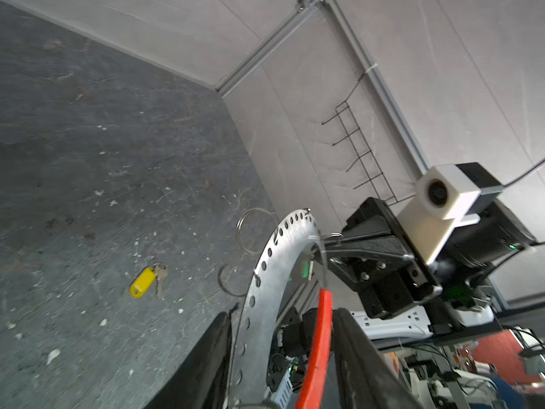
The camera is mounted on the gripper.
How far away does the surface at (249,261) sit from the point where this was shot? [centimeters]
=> 60.3
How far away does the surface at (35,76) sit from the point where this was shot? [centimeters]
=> 37.4
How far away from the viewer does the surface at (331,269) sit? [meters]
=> 0.209
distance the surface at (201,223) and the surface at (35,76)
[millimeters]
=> 352
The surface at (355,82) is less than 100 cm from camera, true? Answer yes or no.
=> Yes
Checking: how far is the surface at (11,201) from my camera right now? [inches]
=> 11.7
